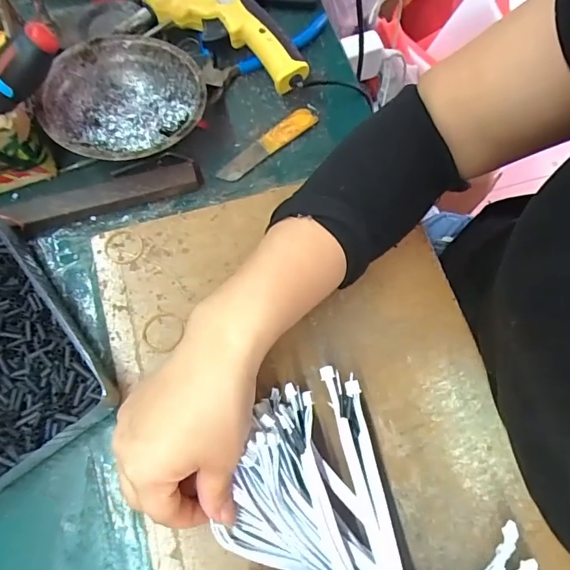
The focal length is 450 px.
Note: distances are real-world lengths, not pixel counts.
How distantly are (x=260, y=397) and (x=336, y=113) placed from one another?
26.0 cm

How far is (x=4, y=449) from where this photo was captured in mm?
285

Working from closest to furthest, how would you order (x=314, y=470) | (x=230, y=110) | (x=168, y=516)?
1. (x=168, y=516)
2. (x=314, y=470)
3. (x=230, y=110)

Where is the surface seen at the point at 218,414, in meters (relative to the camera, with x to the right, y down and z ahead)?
(-0.035, 0.069, 0.239)

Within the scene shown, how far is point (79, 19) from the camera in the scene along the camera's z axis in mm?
419

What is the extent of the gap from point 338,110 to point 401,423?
27.5 centimetres

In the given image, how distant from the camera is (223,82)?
1.314ft

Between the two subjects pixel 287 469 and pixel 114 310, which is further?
pixel 114 310

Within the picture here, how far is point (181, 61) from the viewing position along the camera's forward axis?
378mm

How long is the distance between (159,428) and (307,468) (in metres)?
0.101

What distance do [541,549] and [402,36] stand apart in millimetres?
877

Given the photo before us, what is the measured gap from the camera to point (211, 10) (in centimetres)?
39.3

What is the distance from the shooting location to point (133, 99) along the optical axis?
1.309 ft

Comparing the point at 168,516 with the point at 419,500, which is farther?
the point at 419,500

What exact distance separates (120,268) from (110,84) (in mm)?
173

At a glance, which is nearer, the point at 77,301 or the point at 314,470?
the point at 314,470

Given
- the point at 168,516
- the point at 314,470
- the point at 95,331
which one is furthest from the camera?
the point at 95,331

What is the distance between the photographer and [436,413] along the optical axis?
1.040 ft

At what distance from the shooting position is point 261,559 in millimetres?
279

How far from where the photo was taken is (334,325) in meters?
0.335

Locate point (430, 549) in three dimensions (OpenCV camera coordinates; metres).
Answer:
(0.095, 0.172, 0.291)

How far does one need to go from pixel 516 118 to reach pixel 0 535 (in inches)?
16.16

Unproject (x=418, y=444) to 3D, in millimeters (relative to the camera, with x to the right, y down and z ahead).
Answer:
(93, 111, 311)
